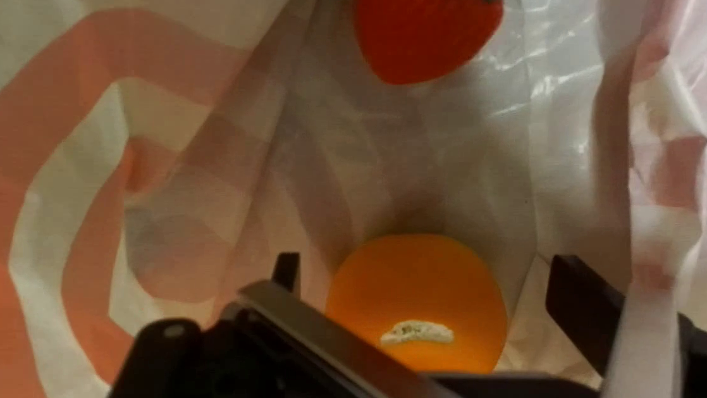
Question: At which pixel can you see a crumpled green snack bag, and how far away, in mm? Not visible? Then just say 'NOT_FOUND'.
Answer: NOT_FOUND

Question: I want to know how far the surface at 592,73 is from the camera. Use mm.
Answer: 162

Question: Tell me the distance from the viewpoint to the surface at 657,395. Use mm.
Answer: 82

